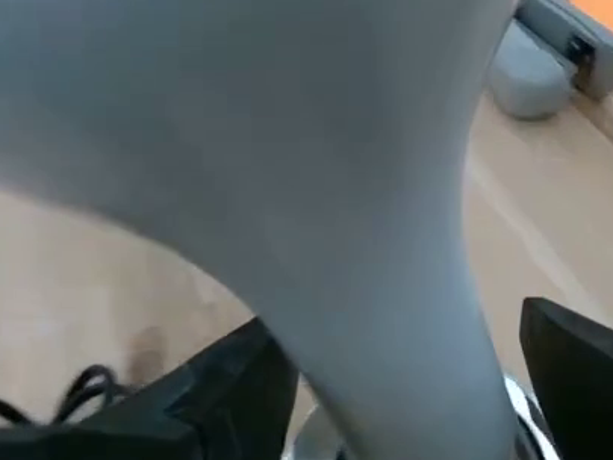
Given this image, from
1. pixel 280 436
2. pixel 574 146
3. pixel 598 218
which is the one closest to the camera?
pixel 280 436

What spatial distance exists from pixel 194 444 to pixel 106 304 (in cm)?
18.4

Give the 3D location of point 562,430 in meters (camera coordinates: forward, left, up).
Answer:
(0.085, -0.048, -0.038)

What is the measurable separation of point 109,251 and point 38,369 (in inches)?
2.27

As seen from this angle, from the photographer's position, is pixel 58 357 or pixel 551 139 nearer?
pixel 58 357

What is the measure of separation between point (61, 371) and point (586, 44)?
28.2 centimetres

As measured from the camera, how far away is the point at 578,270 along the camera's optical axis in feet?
0.636

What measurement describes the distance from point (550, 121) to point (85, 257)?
0.238m

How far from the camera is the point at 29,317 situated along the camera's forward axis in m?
0.229

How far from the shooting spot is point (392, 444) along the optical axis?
8.4 cm

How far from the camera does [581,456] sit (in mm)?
77

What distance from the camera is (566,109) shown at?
245 millimetres

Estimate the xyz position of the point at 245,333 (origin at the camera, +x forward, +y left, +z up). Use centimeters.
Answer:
(8.9, 1.0, -1.8)

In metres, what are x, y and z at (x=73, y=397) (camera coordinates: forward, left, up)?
(0.203, 0.090, -0.066)

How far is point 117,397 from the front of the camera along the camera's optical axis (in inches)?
7.81

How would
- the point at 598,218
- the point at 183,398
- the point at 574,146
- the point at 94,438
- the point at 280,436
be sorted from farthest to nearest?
the point at 574,146, the point at 598,218, the point at 280,436, the point at 183,398, the point at 94,438

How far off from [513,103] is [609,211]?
0.072 m

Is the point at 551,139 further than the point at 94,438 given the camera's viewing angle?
Yes

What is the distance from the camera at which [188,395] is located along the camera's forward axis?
0.222ft

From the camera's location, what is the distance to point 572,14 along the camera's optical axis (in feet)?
0.774

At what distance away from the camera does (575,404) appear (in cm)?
7.9

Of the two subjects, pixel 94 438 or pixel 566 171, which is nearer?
pixel 94 438
